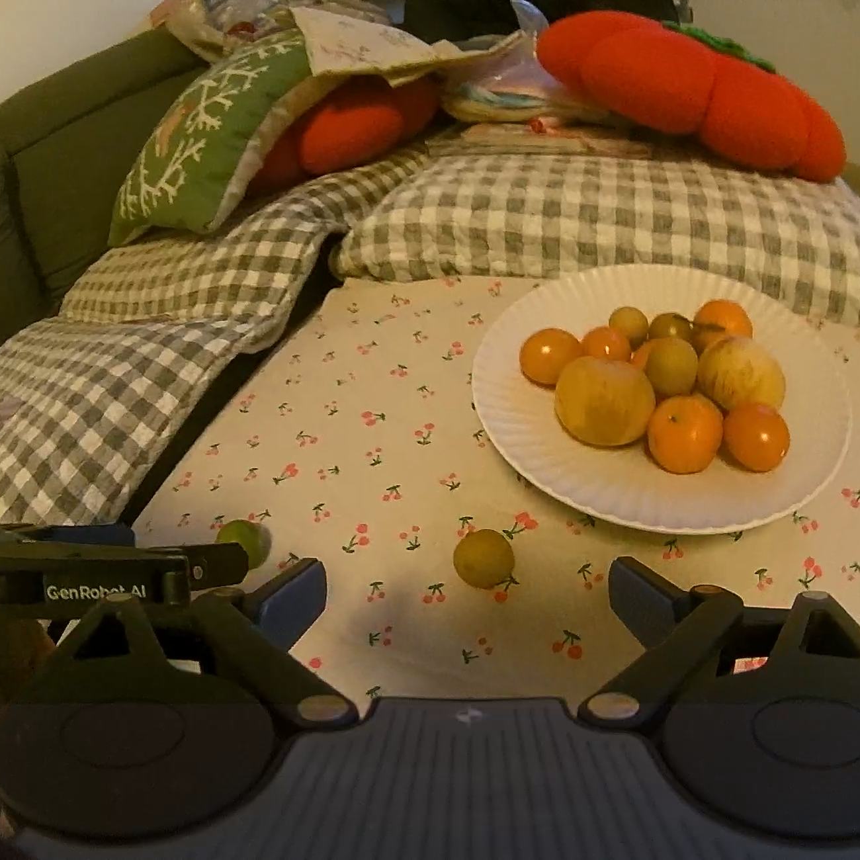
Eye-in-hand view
(1) Which object lies further away from the lens, the green cushion or the white plate?
Solution: green cushion
(2) What's the yellow-green fruit's width? Answer in mm. Roughly is fine. Digits only.
Solution: 29
(3) Give me the depth of the yellow-green fruit. Answer in mm. Roughly is fine. Digits only.
Solution: 216
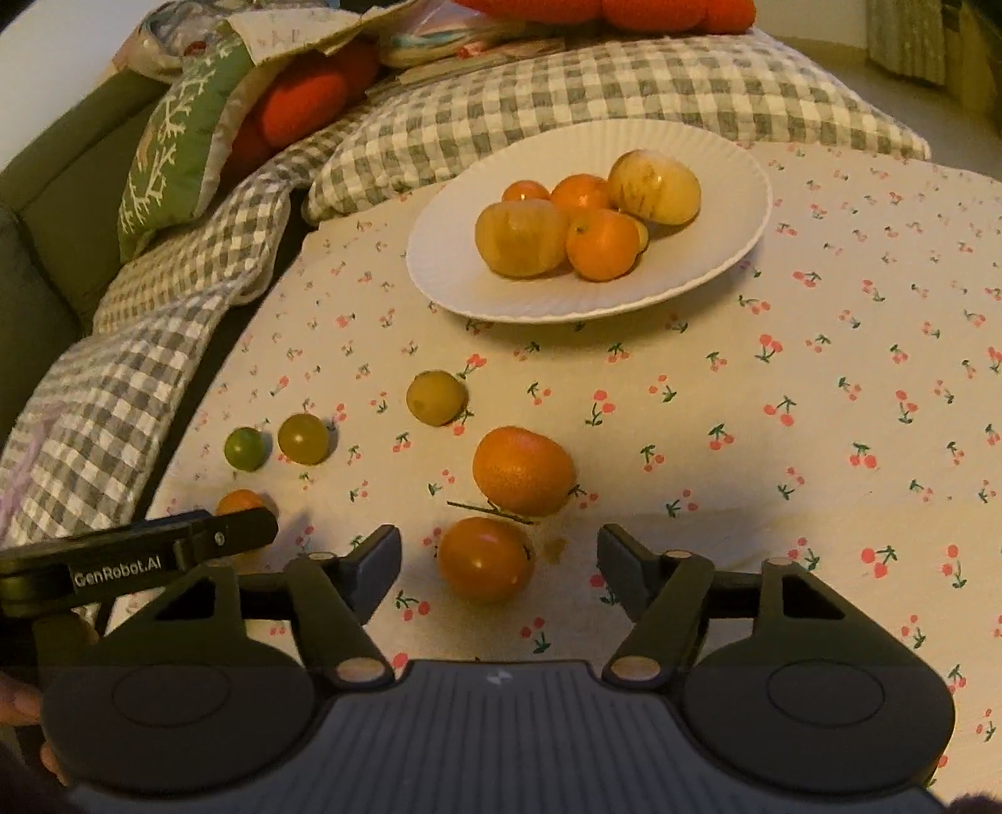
(4) Which object lies further away from the lens, the white ridged paper plate or the mandarin?
Solution: white ridged paper plate
(5) What's the mandarin's width? Answer in mm. Roughly is fine. Digits only.
Solution: 40
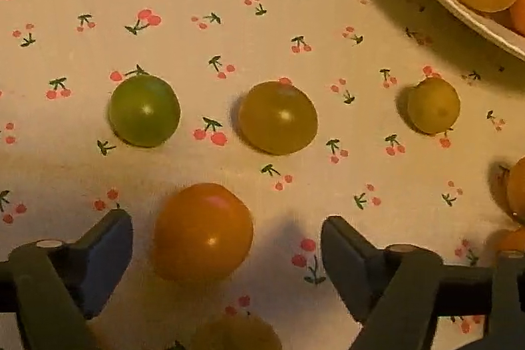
(6) Which object lies further away from the lens, the orange tomato-like fruit @ [203, 232] or the small green round fruit @ [143, 112]?
Solution: small green round fruit
(7) What's the small green round fruit @ [143, 112]'s width? Answer in mm. Roughly is fine. Digits only.
Solution: 28
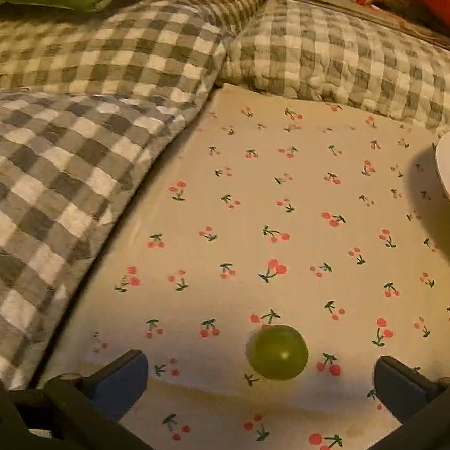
(8) What's the green fruit's width? Answer in mm. Roughly is fine. Digits only.
Solution: 30
